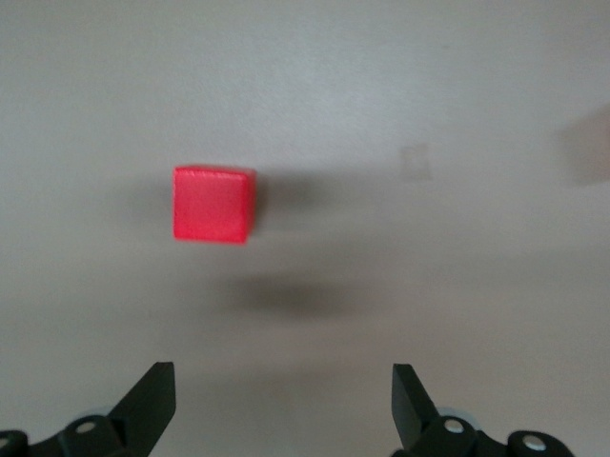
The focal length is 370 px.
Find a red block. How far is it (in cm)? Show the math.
Pixel: (214, 197)
Opposite edges: (211, 241), (215, 166)
Size in the image = √((215 - 211)² + (241 - 166)²) = 75 px
Real size ≈ 5.3 cm
Distance from the camera = focal length × real size / size in the image = 370 × 5.3 / 75 = 26.1 cm
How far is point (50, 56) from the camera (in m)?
0.27
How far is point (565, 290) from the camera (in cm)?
32.6
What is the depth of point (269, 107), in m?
0.28
